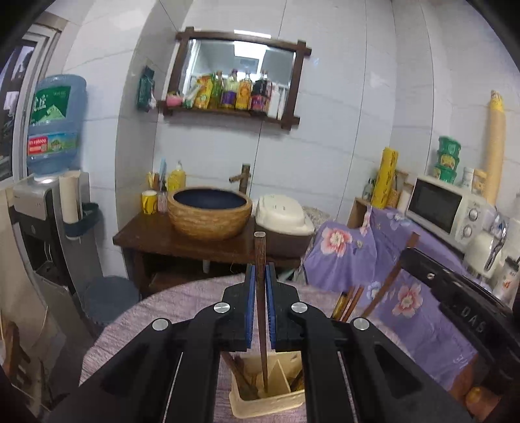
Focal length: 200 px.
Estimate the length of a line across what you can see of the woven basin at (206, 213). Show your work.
Actual span ≈ 33.9 cm
Opposite edges: (168, 213), (250, 213)
Apparent span = 250 - 168 = 82 px
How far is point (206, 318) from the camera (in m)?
0.071
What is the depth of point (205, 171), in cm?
107.8
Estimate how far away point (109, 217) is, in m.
0.695
